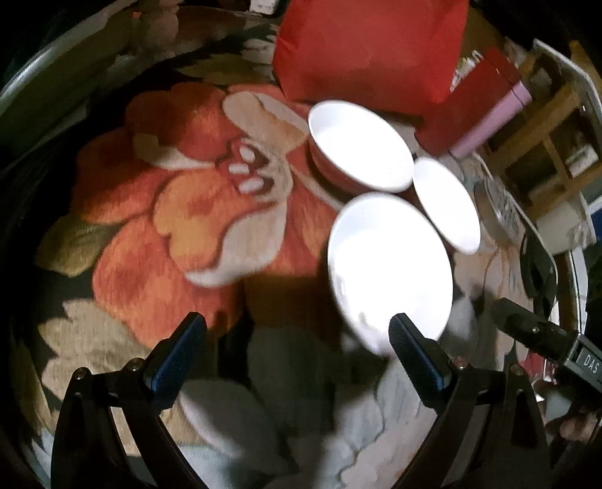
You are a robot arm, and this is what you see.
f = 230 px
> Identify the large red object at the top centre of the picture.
A red bag
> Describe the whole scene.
Two dark gripper fingers reach over a surface covered with a bold floral fabric in orange, cream, grey and black. White-lined bowls sit right of centre, near a large red bag. More items, including red and pink cylindrical objects and a wooden frame, are crowded along the right side.
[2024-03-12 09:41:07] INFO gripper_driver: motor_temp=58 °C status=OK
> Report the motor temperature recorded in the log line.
The recorded motor temperature is 58 °C.
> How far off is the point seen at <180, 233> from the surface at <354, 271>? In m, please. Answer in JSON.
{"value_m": 0.132}
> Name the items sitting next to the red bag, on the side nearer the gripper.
White bowls
